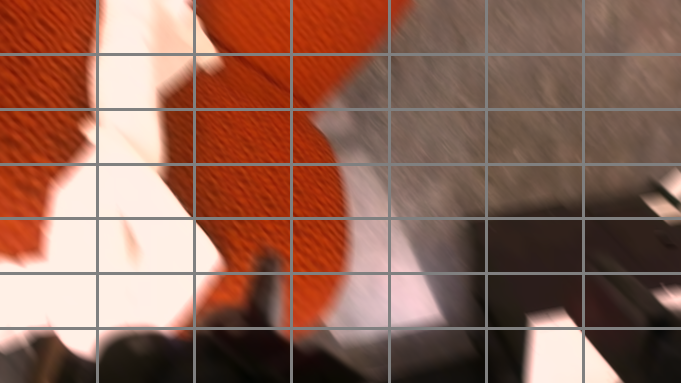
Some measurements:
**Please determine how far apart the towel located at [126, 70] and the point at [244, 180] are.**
163mm

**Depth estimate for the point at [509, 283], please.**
1427mm

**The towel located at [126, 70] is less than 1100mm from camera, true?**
yes

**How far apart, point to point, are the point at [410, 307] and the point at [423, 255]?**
224mm

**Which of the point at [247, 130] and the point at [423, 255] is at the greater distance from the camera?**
the point at [423, 255]

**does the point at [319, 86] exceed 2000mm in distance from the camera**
no

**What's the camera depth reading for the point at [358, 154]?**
1497mm

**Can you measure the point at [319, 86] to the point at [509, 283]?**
847mm

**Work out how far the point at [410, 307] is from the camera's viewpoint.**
1831mm

